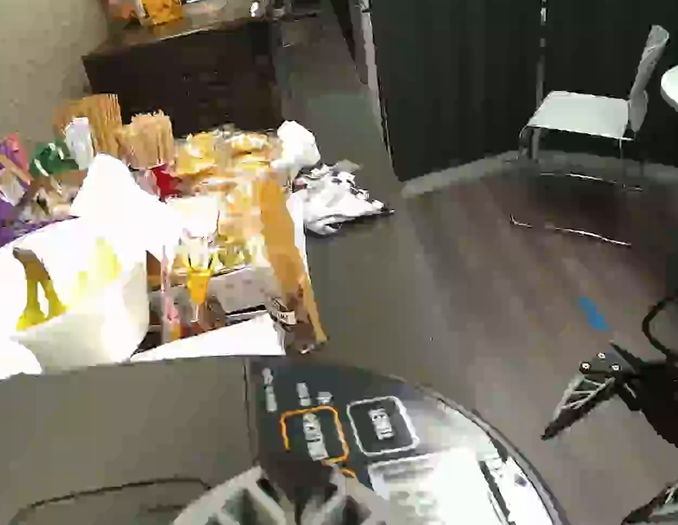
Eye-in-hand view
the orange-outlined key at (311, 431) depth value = 15 centimeters
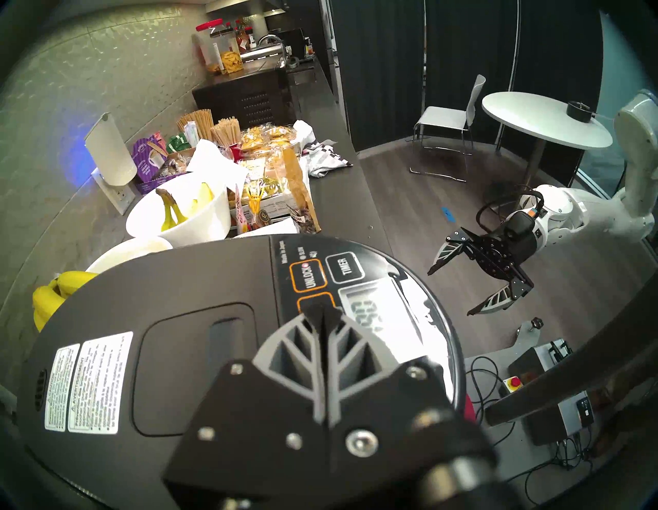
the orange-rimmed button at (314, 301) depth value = 13 centimeters
